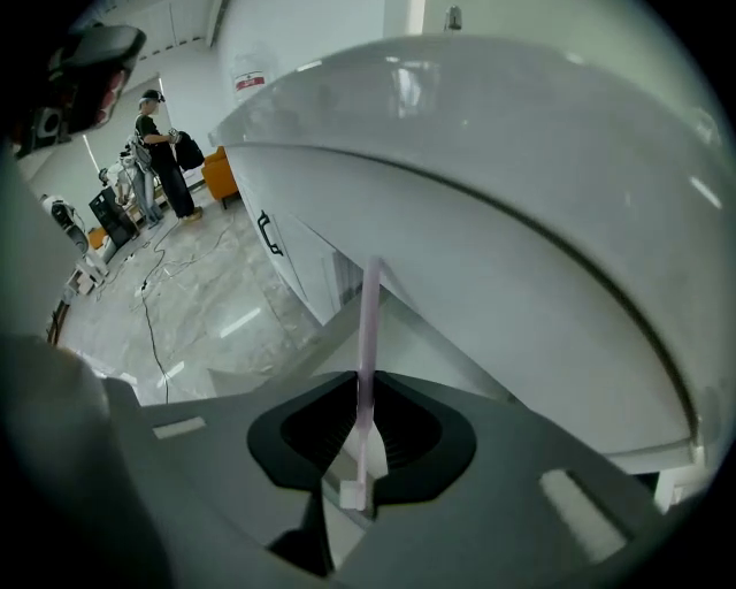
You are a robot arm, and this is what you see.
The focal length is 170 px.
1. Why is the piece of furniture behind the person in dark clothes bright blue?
It's orange, not blue.
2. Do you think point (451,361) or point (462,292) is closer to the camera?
Point (462,292)
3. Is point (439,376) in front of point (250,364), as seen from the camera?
Yes
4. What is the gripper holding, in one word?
Stick
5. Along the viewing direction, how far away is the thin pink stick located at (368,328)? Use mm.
113 millimetres
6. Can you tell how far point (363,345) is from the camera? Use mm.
111 millimetres
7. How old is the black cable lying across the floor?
The photo can't show its age.
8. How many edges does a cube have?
Twelve edges
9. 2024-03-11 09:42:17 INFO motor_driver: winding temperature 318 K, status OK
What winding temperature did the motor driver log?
318 K
